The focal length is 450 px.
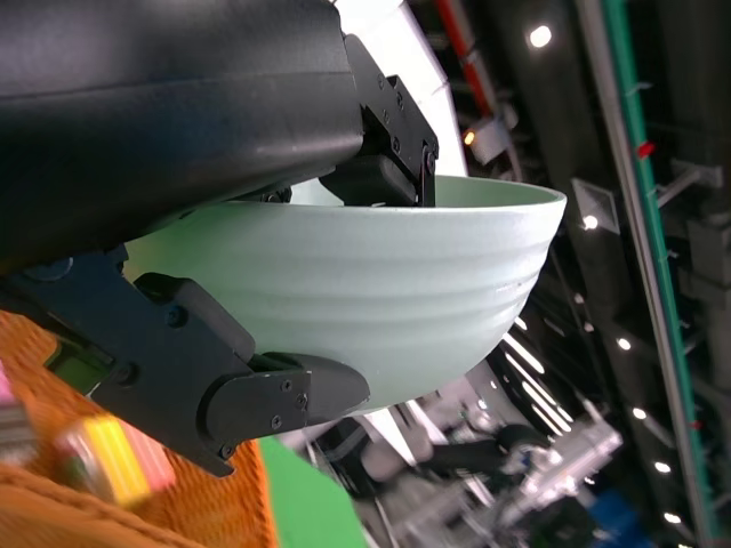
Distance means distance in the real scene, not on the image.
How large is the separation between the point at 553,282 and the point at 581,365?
1.466m

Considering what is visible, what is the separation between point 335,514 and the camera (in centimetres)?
69.1

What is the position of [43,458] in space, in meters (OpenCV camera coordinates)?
(-0.223, 0.124, 0.297)

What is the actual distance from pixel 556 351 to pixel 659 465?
1.958 m

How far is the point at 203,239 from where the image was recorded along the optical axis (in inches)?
3.52

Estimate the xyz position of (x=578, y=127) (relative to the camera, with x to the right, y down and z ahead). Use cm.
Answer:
(181.6, -131.1, 391.4)

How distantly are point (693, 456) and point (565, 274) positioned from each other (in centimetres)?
256.2

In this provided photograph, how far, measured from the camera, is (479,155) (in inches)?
187.92

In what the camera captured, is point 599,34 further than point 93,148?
Yes

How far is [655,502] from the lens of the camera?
5921mm

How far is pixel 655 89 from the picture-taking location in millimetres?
3291

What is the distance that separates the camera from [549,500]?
2477mm

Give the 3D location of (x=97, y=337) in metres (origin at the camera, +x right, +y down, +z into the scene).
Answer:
(-0.038, 0.009, 0.061)

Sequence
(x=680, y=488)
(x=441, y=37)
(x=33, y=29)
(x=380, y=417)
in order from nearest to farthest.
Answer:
(x=33, y=29) → (x=380, y=417) → (x=441, y=37) → (x=680, y=488)

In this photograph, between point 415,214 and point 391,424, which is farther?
point 391,424

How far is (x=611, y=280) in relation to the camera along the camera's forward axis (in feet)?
15.153

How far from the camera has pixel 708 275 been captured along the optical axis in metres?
3.643

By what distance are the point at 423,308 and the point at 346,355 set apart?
0.021 m

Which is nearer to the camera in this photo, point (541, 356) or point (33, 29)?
point (33, 29)

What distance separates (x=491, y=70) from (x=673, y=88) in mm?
1636

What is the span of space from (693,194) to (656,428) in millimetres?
3396

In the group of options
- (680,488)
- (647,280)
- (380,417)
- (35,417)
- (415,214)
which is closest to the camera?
(415,214)

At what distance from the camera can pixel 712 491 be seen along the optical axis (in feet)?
17.807
